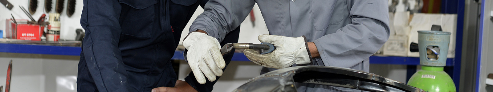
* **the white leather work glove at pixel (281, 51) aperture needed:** 0.1 m
